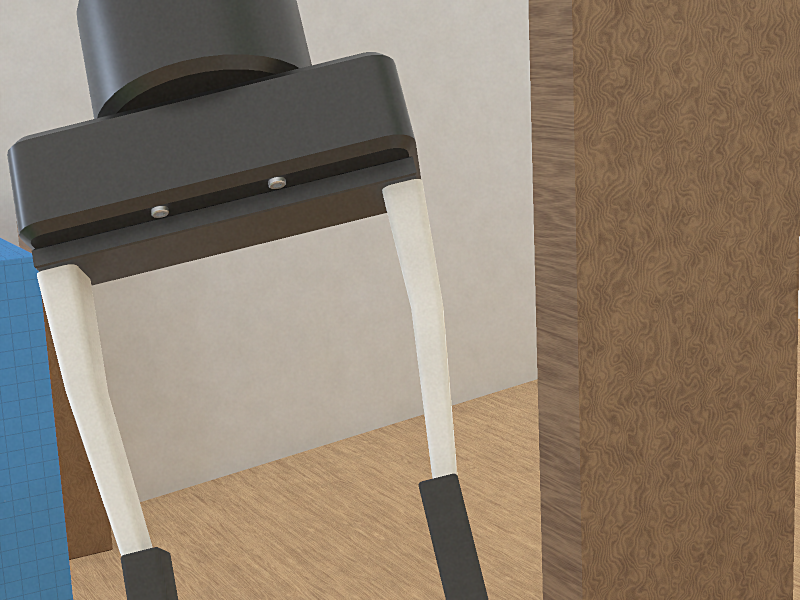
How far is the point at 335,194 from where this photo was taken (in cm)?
35.7

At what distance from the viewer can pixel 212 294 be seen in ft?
12.015

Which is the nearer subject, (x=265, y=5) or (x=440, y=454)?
(x=440, y=454)

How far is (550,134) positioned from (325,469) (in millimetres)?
1946

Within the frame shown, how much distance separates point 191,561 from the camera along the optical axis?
314.4 centimetres

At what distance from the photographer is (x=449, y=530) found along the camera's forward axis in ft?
1.081

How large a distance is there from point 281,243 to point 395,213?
11.397 ft

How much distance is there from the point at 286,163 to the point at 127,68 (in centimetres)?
5.3

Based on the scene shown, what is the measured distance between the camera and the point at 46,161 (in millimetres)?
354

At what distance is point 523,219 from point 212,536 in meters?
1.796

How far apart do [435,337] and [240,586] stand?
9.022ft

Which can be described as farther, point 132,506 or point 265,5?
point 265,5

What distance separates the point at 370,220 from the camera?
13.245 feet

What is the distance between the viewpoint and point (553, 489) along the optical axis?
2.206 meters

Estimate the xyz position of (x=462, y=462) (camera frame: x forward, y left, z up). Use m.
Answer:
(3.792, -0.190, -0.493)

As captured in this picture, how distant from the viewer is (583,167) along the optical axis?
2.034 m

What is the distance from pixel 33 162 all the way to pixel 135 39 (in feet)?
0.149

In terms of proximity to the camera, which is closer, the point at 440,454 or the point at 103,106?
the point at 440,454

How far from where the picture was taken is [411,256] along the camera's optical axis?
0.353 m

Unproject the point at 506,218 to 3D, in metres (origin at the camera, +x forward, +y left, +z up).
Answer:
(4.465, -0.380, 0.291)

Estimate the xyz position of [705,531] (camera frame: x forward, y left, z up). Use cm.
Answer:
(229.8, -56.2, -42.6)
